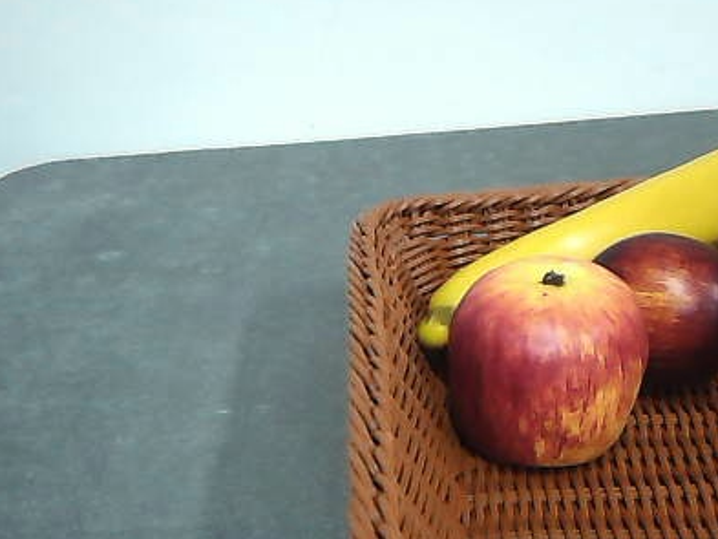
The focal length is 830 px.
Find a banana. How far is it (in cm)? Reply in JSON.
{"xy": [673, 201], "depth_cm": 35.3}
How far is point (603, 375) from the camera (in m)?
0.275
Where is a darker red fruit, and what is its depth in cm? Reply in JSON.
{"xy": [673, 302], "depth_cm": 31.1}
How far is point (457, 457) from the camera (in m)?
0.311
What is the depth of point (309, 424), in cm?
35.6
